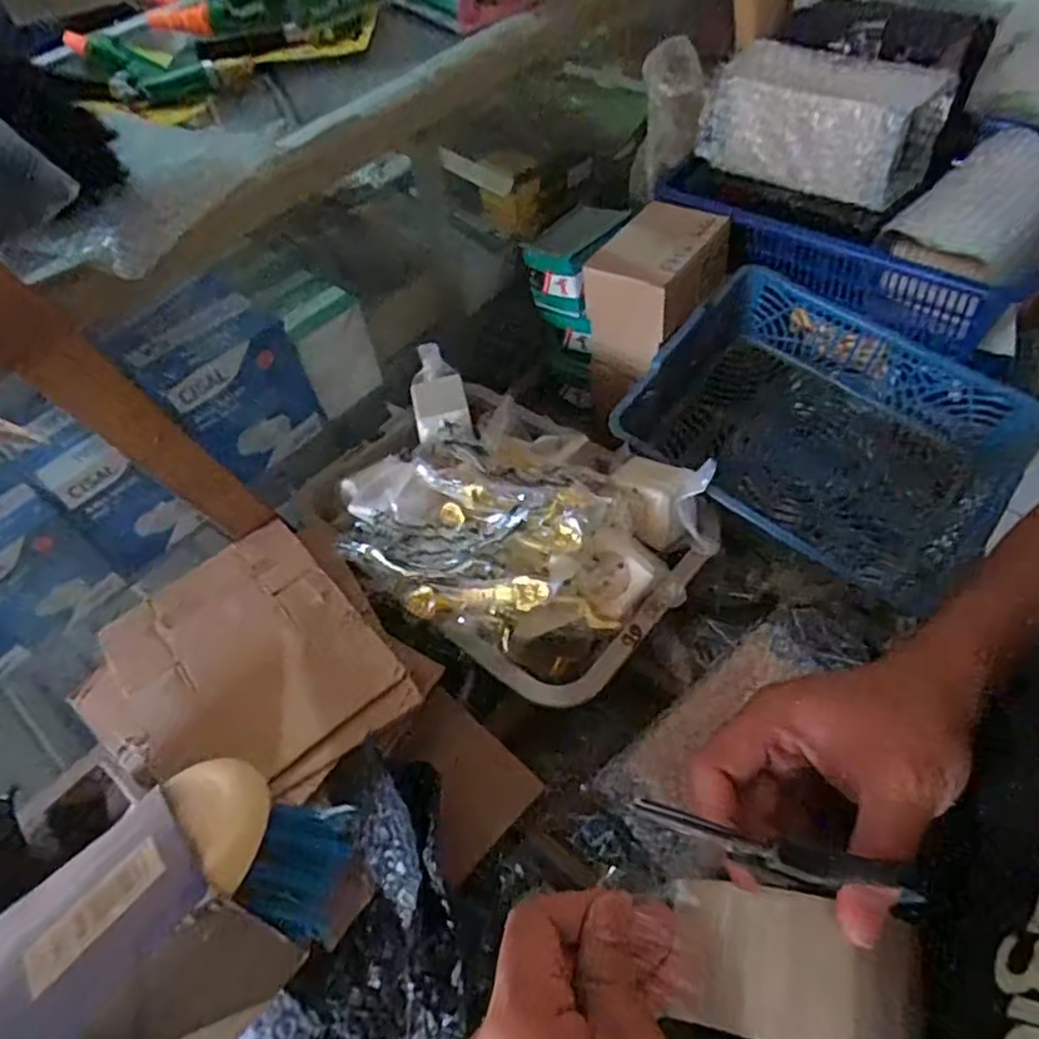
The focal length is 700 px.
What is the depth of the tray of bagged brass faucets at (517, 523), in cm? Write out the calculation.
Edge pixels: (419, 359), (719, 543)
True size ≈ 29.2 cm
Size in pixels = √((719 - 419)² + (543 - 359)²) = 352 px
Distance = focal length × true size / size in pixels = 700 × 29.2 / 352 = 58.1 cm
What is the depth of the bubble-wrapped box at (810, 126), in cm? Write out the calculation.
Edge pixels: (708, 89), (934, 147)
True size ≈ 20.4 cm
Size in pixels = √((934 - 708)² + (147 - 89)²) = 233 px
Distance = focal length × true size / size in pixels = 700 × 20.4 / 233 = 61.3 cm
